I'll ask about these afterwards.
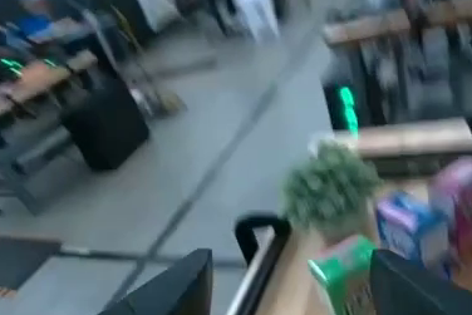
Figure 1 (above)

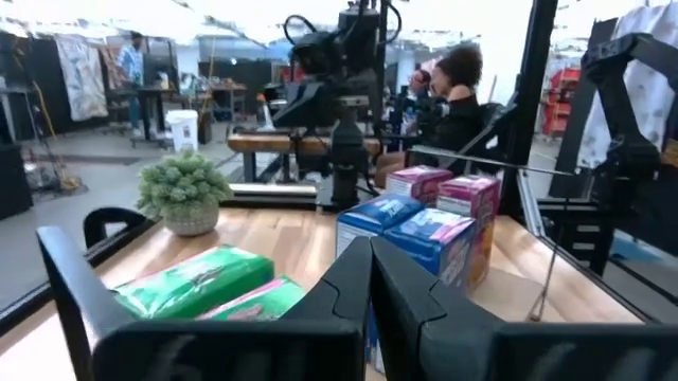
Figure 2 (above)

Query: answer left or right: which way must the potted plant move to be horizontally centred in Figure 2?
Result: Right.
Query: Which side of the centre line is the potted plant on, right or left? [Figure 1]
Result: Right.
